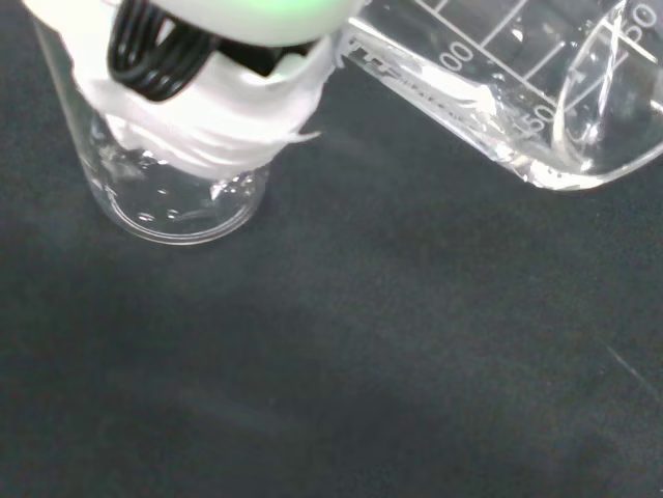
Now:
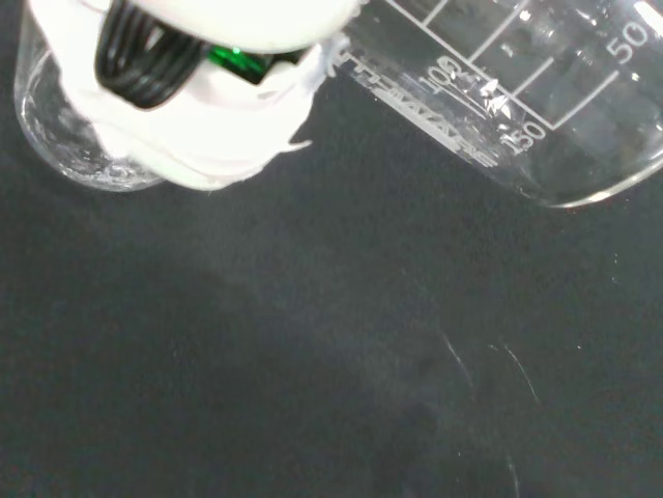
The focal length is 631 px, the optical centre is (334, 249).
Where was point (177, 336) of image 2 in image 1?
[273, 380]
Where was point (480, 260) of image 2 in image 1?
[635, 253]
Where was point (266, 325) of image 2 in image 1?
[373, 357]
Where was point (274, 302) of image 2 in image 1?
[378, 331]
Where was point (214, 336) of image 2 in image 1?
[315, 376]
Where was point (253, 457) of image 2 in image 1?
out of view
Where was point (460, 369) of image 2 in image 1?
[640, 385]
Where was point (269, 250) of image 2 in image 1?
[365, 277]
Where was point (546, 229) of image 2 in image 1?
out of view
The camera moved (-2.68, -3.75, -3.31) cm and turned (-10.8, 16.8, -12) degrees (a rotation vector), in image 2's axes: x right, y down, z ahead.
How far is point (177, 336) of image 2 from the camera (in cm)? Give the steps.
Same point in image 1: (273, 380)
Lens distortion: small
Corrected for the turn = (273, 380) rotated by (10.8, -16.8, 12) degrees = (63, 228)
Disparity in x = 63 - 177 = -114 px
Pixels from centre = 63 - 334 = -271 px
Depth = (focal length × move right - pixels from centre × move ahead) / disparity = (631 × (-2.68) - (-271) × (-3.31)) / (-114) = (-1691.08 - 897.01) / (-114) = -2588.09 / (-114) = 22.7 cm
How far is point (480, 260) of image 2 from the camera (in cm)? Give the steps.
Same point in image 1: (635, 253)
Lens distortion: small
Corrected for the turn = (635, 253) rotated by (10.8, -16.8, 12) degrees = (438, 177)
Disparity in y = 177 - 260 = -83 px
Pixels from centre = 177 - 249 = -72 px
Depth = (focal length × move down - pixels from centre × move ahead) / disparity = (631 × (-3.75) - (-72) × (-3.31)) / (-83) = (-2366.25 - 238.32) / (-83) = -2604.57 / (-83) = 31.4 cm
